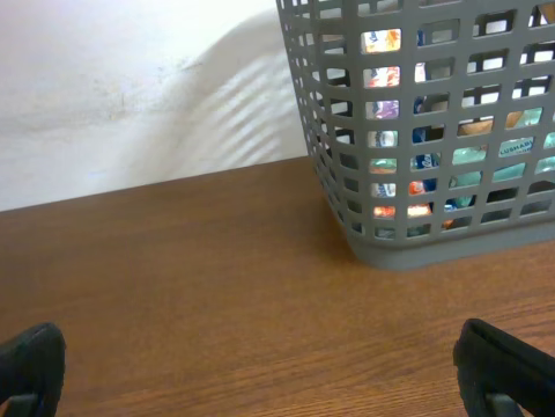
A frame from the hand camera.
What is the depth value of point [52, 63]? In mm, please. Depth: 515 millimeters.
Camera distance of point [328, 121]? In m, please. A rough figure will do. Approximately 0.30 meters.
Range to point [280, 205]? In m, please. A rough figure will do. Maybe 0.50 meters.
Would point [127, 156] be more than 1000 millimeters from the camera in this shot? nope
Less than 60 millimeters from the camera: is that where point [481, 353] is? nope
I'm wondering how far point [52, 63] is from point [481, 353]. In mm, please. 608 millimeters
